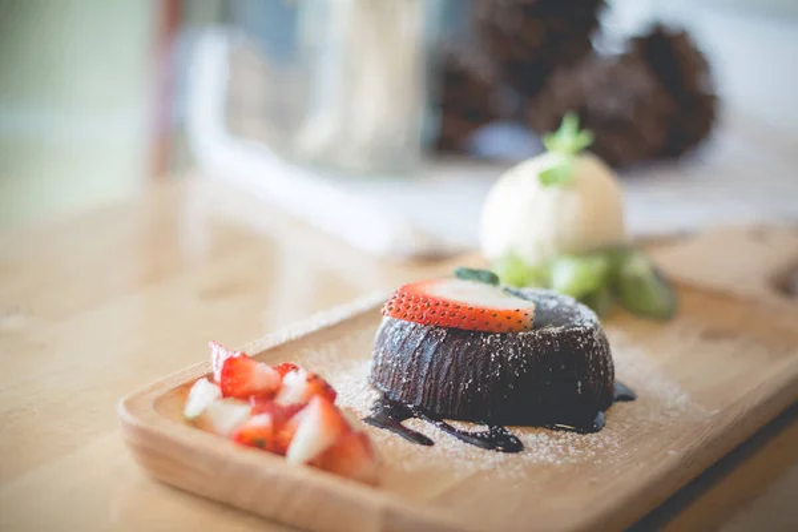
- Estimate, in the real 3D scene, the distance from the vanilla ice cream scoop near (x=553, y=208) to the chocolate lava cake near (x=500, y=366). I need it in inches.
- 4.9 inches
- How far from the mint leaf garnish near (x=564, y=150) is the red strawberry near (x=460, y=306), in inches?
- 5.4 inches
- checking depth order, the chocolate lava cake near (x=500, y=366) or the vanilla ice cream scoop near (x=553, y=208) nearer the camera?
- the chocolate lava cake
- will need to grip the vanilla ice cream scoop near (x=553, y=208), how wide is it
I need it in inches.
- 2.0 inches
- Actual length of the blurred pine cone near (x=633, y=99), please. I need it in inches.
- 3.2 inches
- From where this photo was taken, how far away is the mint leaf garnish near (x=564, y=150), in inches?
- 22.6 inches
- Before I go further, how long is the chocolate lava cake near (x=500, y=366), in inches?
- 2.7 inches
